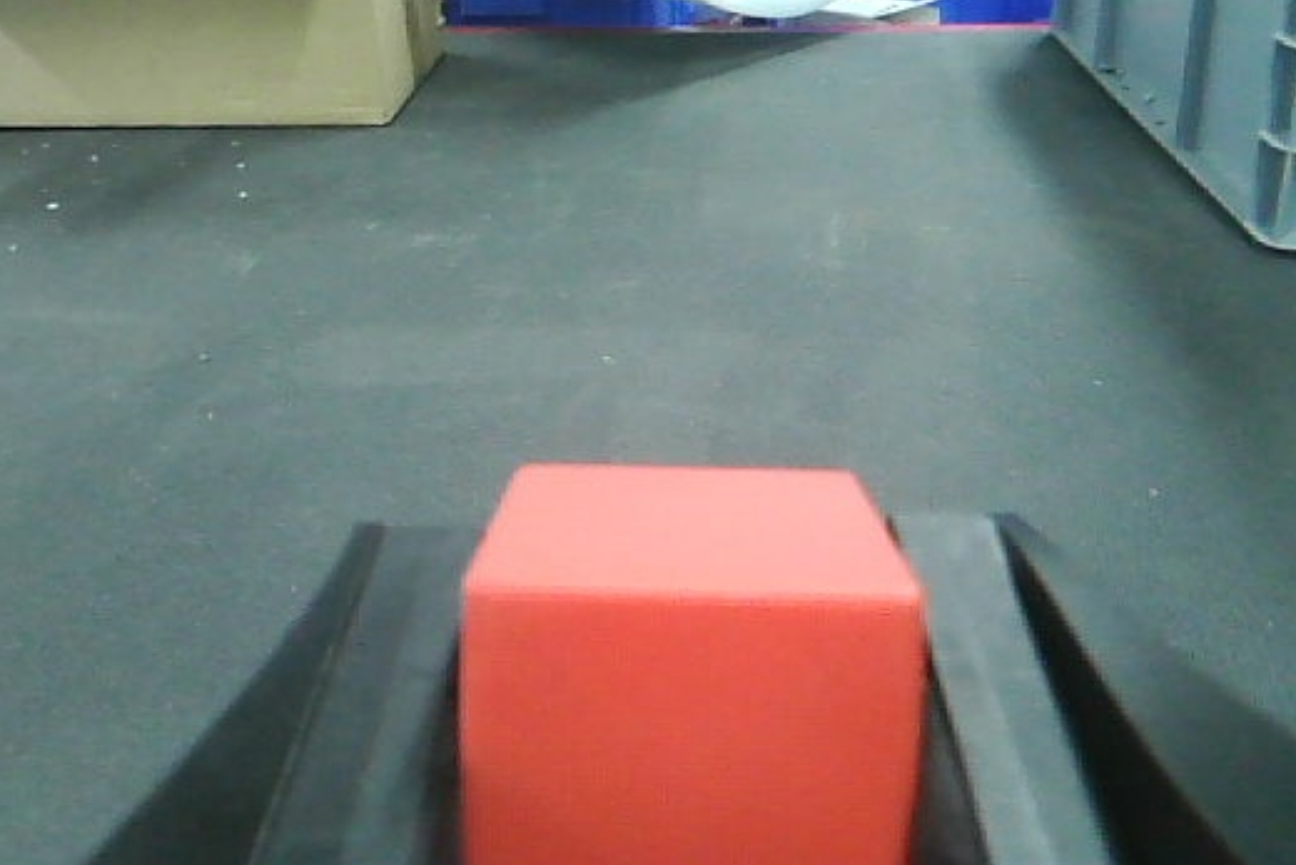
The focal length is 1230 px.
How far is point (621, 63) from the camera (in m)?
1.269
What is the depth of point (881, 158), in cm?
98.1
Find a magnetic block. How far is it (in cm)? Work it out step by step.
Pixel: (696, 641)
Edge pixels: (462, 685), (923, 685)
Size in pixels = 923 - 462 = 461 px
Physical size ≈ 3.2 cm
Distance = focal length * physical size / size in pixels = 1230 * 3.2 / 461 = 8.5 cm
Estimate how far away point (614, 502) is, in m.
0.099
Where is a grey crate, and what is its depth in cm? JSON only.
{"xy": [1272, 18], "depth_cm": 78.7}
